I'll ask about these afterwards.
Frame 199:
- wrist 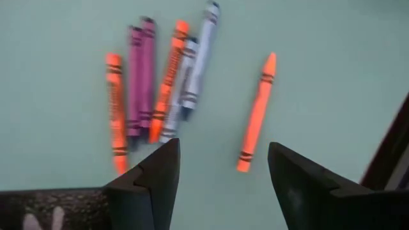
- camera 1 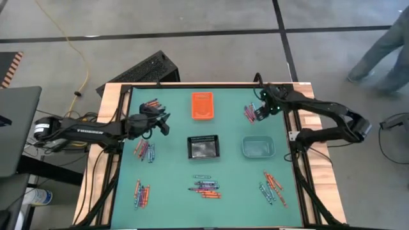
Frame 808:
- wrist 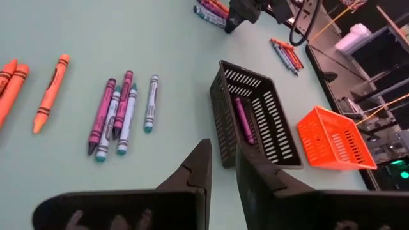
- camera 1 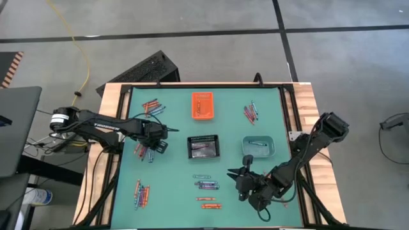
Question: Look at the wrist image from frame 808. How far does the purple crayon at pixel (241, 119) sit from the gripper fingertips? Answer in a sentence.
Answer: Measured at the fingertips, my distance to the purple crayon at pixel (241, 119) is 22.4 centimetres.

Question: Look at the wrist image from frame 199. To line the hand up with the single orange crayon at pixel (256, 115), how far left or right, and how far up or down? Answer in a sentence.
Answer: In the wrist camera view, aligning the jaws with the single orange crayon at pixel (256, 115) takes a move of 2.1 centimetres right and 0.8 centimetres up.

